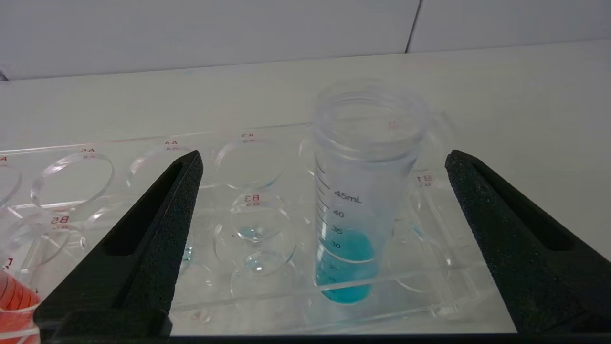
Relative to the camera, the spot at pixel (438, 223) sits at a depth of 20.4 cm.
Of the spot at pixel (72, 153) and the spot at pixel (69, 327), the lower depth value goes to the spot at pixel (69, 327).
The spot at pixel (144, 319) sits 5.6 cm from the camera.
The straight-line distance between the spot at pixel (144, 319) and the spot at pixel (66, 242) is 17.6 cm.
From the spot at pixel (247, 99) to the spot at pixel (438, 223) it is 18.9 cm.
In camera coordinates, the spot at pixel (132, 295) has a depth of 6.4 cm.
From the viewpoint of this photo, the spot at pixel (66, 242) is 18.7 cm away.
